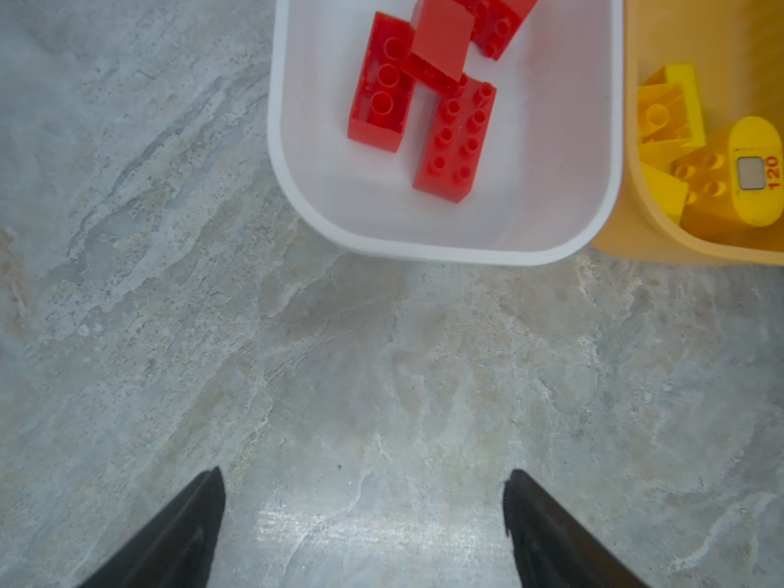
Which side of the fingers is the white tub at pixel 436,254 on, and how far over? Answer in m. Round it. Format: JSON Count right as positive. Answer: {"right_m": 0.03}
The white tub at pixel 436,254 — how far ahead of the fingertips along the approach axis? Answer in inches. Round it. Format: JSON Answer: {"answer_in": 3}
